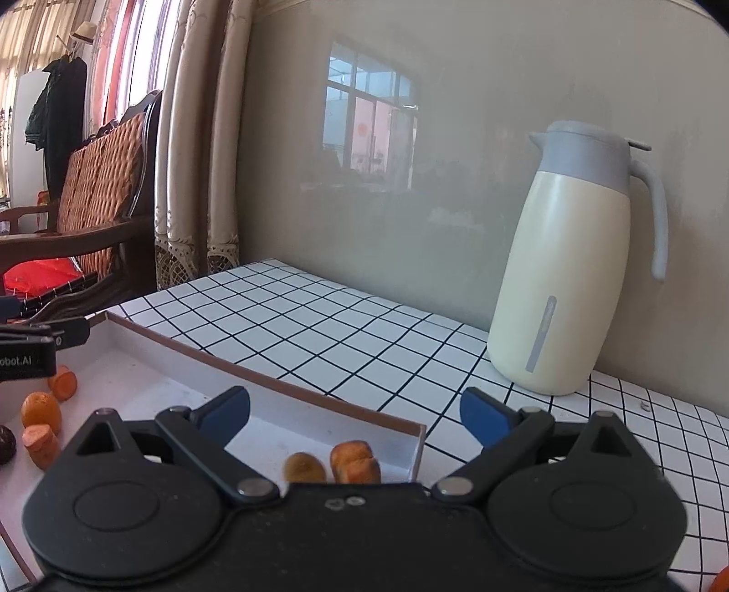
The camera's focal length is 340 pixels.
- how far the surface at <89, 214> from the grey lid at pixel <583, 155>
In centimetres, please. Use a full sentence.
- The real-world distance between the surface at <89, 214> and the grey lid at pixel <583, 155> is approximately 127.8 centimetres.
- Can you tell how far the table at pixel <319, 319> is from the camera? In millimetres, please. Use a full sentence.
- Looking through the camera, the table at pixel <319, 319> is about 425 millimetres away.
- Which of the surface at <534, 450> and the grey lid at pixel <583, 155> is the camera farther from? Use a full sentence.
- Of the pair the surface at <534, 450> and the grey lid at pixel <583, 155>, the one farther out is the grey lid at pixel <583, 155>.
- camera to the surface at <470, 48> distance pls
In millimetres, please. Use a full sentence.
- Relative to the camera, the surface at <470, 48> sits at a depth of 336 millimetres.
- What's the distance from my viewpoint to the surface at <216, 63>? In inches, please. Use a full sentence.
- Relative to the camera, the surface at <216, 63> sits at a depth of 19.0 inches.
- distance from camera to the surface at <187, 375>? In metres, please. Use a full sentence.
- In this image, the depth of the surface at <187, 375> is roughly 0.262 metres.
